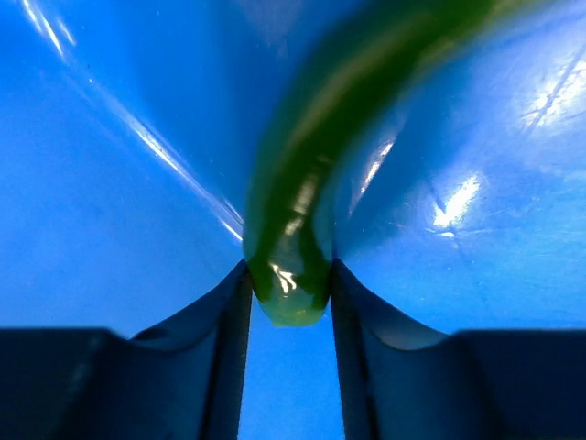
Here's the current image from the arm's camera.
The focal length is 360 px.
Query: Estimate the camera's range to the surface at column 37, row 15.
(A) 5.7 centimeters
(B) 10.2 centimeters
Result: B
Query: Estimate the camera's range to the surface at column 217, row 156.
(A) 7.5 centimeters
(B) 11.6 centimeters
Result: B
Query: Estimate the camera's range to the surface at column 366, row 420.
(A) 3.5 centimeters
(B) 7.5 centimeters
Result: B
Query: Estimate the camera's range to the surface at column 180, row 186.
(A) 6.3 centimeters
(B) 2.9 centimeters
(C) 13.5 centimeters
Result: C
Query: Estimate the camera's range to the surface at column 429, row 236.
(A) 11.7 centimeters
(B) 7.0 centimeters
(C) 4.2 centimeters
(D) 2.5 centimeters
Result: A
Query: Estimate the camera's range to the surface at column 199, row 390.
(A) 2.6 centimeters
(B) 4.1 centimeters
(C) 1.6 centimeters
(D) 6.4 centimeters
Result: D
Query: Could you tell me how far apart the surface at column 272, row 192 and the surface at column 180, row 186 really are?
(A) 11.8 centimeters
(B) 7.2 centimeters
(C) 4.4 centimeters
Result: C
